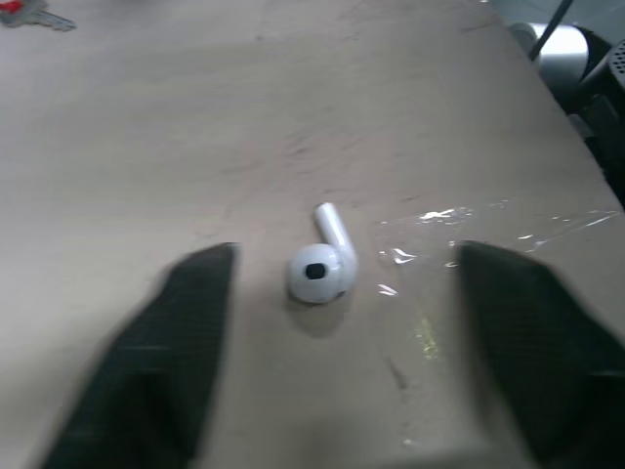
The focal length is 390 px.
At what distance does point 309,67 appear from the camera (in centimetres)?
15.3

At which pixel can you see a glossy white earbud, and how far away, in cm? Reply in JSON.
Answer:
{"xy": [320, 266], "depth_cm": 9.7}

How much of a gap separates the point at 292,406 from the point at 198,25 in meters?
0.17

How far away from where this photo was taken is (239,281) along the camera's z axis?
10.6cm

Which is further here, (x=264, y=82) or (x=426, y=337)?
(x=264, y=82)

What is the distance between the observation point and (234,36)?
0.17m

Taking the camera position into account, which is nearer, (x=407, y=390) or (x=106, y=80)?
(x=407, y=390)

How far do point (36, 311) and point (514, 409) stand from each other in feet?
0.41

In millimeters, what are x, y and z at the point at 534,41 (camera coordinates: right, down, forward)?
(171, -150, 294)

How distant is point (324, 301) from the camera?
0.319 ft

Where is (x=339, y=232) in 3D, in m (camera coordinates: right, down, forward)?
(0.007, -0.001, 0.107)

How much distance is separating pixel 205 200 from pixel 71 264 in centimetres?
4.4

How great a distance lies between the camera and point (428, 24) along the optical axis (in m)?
0.16

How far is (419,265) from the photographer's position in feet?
0.34

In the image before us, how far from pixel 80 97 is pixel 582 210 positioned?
0.19 meters

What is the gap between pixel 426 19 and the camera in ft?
0.53

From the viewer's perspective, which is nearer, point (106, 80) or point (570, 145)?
point (570, 145)

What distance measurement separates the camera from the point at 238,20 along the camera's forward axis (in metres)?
0.18
